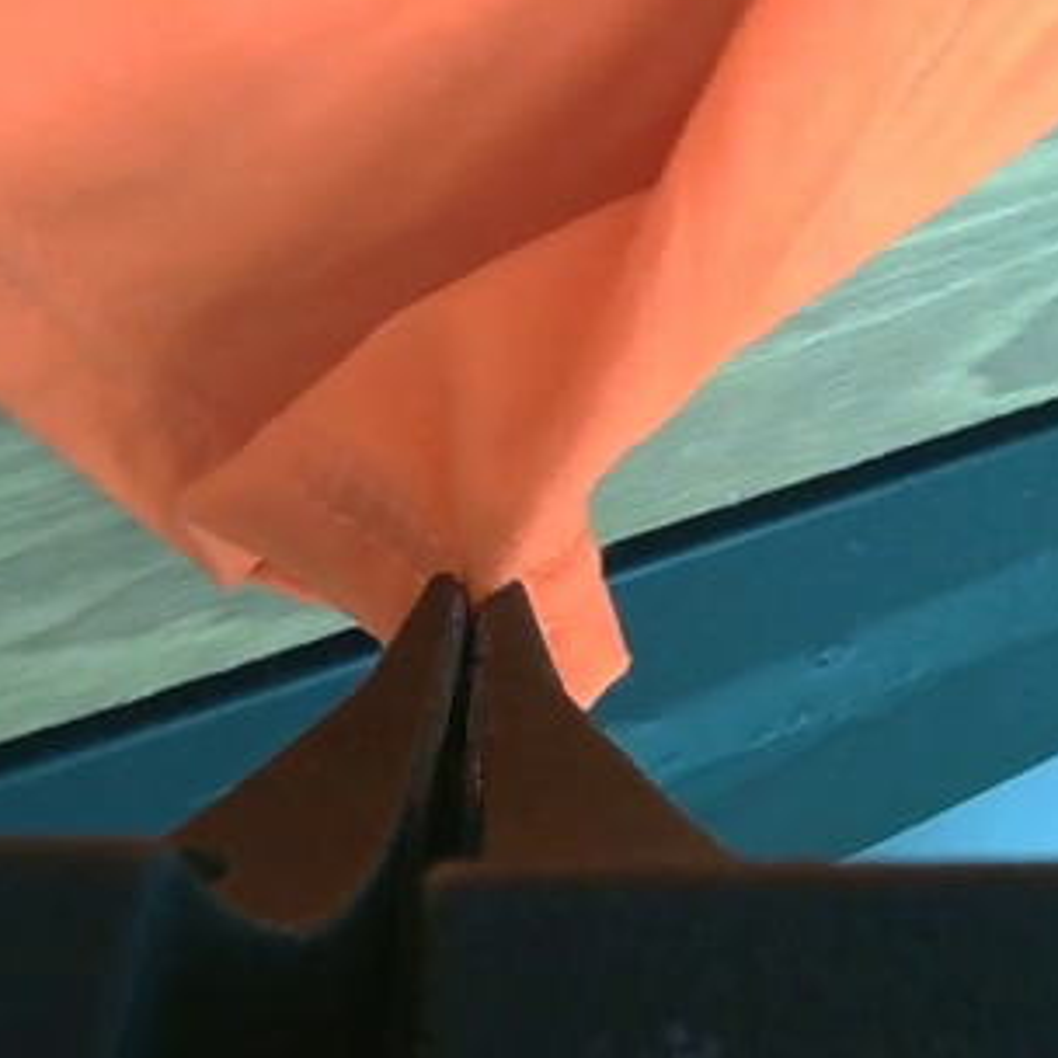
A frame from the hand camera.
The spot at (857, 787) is 0.0 cm above the work surface.
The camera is 16.1 cm above the work surface.
